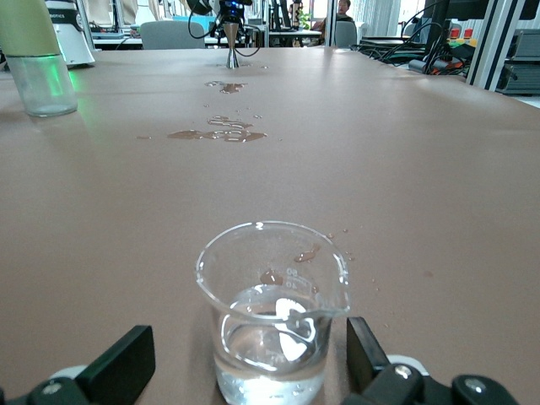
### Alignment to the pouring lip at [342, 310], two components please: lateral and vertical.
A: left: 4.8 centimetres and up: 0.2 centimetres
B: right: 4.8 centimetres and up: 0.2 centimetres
B

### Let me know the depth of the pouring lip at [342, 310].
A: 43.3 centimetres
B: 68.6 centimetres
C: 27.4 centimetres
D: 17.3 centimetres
D

